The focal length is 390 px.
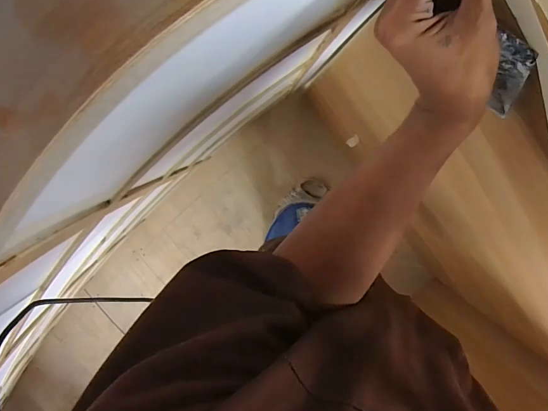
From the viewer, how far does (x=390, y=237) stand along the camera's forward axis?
0.306 m

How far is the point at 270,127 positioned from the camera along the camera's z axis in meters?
1.228

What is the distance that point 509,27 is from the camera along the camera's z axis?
0.224 meters

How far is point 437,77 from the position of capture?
0.775 feet

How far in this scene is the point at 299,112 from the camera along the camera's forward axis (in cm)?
119.7

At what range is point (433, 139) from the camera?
0.881 feet

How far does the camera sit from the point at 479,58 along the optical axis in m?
0.222

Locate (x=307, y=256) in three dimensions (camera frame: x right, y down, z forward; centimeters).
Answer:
(2.7, 4.2, 32.2)

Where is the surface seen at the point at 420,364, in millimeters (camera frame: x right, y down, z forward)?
(137, 158, 341)

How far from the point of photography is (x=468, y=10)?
0.699 feet

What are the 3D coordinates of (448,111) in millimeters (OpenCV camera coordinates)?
(120, -69, 252)

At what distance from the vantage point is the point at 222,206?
1273 mm
